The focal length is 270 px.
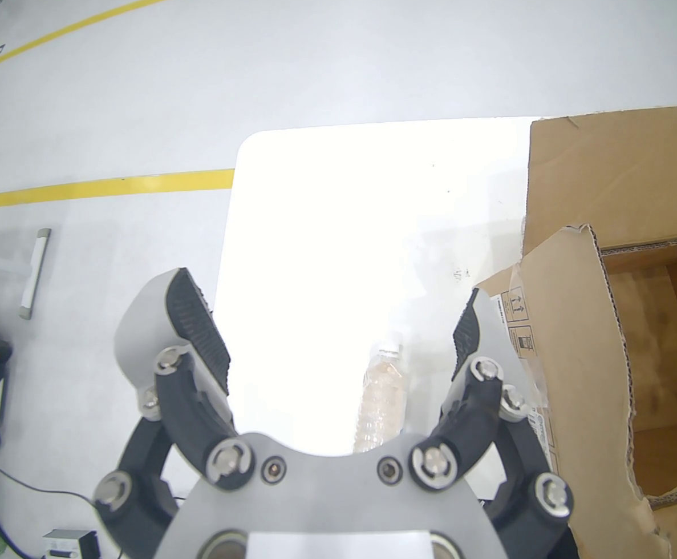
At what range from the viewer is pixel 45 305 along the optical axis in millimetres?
1249

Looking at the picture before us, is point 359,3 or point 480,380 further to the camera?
point 359,3

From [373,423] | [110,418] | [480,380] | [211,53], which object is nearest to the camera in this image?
[480,380]

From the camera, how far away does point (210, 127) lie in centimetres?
130.8

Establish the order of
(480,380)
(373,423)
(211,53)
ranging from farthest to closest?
(211,53)
(373,423)
(480,380)

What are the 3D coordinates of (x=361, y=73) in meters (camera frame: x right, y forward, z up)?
(0.110, 1.245, 0.967)

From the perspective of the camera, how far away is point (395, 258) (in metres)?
0.45

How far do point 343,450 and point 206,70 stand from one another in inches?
72.51

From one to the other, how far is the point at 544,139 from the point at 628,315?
14.80 inches

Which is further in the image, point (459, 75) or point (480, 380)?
point (459, 75)

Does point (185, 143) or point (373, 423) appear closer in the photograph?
point (373, 423)

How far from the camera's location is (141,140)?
1.35 m

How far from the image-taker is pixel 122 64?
1.50 metres

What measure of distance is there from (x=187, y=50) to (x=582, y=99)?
78.68 inches

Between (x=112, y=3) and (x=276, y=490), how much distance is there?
3049 millimetres

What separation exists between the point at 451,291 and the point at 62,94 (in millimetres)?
2543

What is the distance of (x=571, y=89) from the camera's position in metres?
1.09

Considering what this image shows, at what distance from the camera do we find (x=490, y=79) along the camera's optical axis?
1.15 meters

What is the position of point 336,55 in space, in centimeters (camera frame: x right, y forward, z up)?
(-1.1, 128.8, 109.8)

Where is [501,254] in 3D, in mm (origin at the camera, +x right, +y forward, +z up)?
(253, 423, 38)

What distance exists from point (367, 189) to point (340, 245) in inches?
4.36

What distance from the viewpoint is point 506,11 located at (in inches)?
47.76

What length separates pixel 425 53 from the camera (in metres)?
1.22
